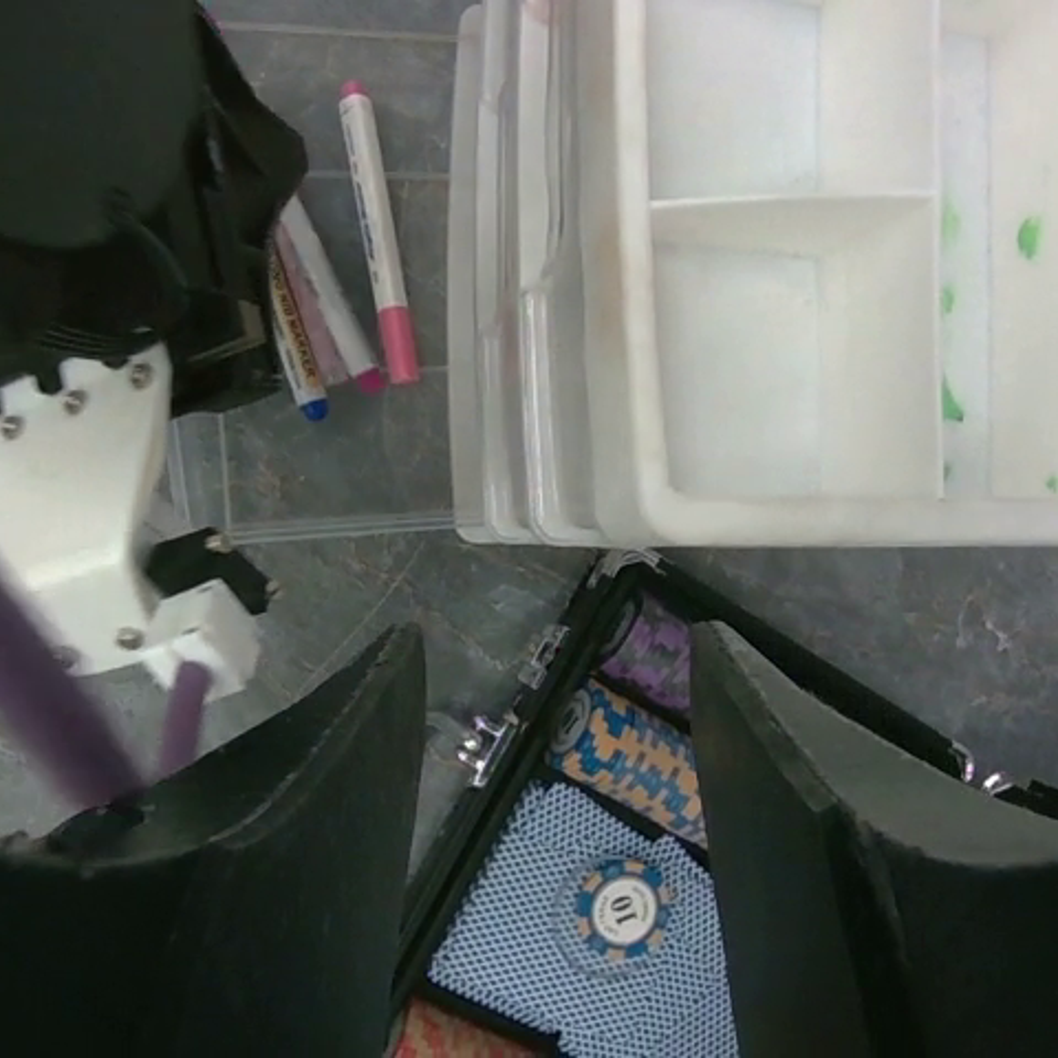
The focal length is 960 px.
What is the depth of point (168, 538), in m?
0.22
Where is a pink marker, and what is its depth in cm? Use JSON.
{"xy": [355, 109], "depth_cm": 38.5}
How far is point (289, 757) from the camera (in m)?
0.09
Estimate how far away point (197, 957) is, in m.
0.06
